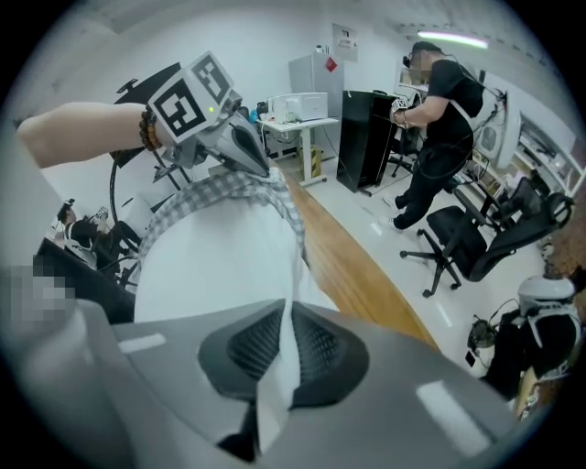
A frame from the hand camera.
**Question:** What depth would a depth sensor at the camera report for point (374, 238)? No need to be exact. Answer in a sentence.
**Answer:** Along the camera's viewing axis, point (374, 238) is 112cm out.

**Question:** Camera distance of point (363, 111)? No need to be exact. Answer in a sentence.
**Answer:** The z-distance from the camera to point (363, 111) is 93cm.

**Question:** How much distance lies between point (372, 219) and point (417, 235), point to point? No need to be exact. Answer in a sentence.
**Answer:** As the crow flies, point (372, 219) to point (417, 235) is 46cm.

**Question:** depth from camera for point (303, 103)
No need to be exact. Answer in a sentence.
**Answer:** The photo places point (303, 103) at a depth of 99cm.

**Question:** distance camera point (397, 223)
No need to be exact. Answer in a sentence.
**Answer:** From the lens, point (397, 223) is about 108cm away.

